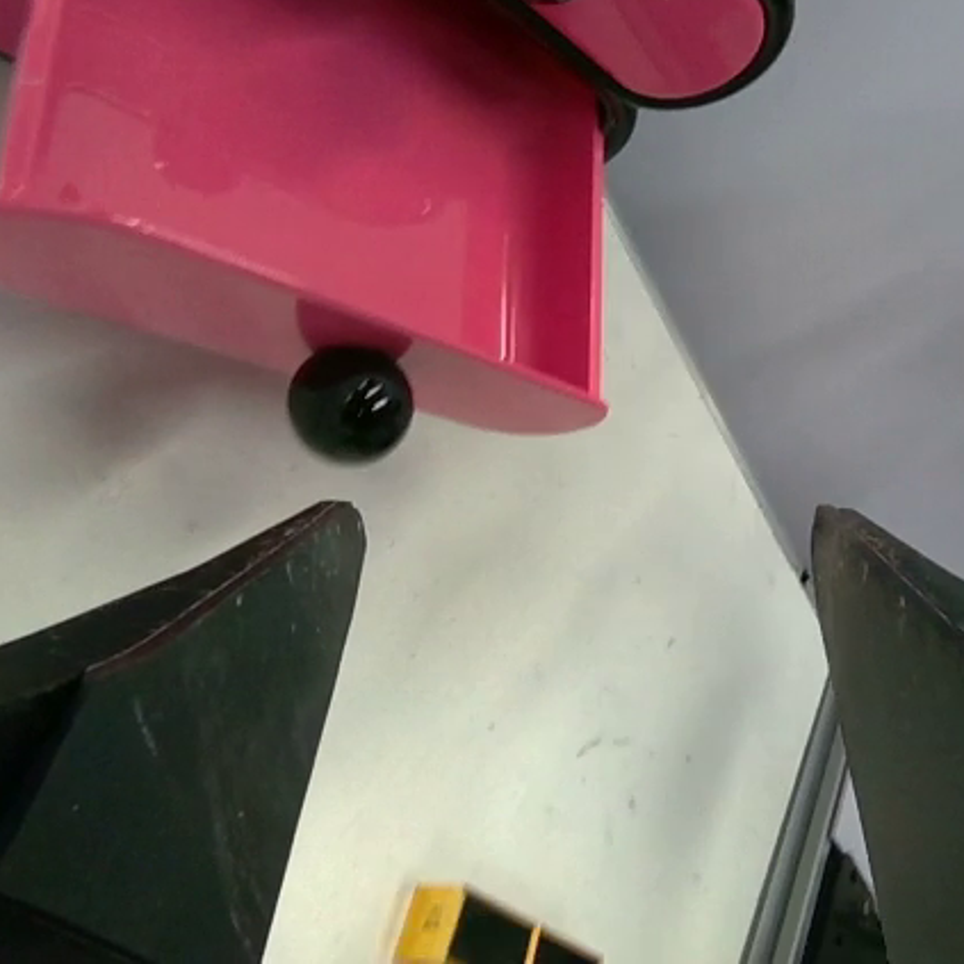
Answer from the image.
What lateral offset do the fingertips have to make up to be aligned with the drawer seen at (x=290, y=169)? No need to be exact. About 8 cm left.
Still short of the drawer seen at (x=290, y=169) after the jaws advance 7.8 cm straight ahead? yes
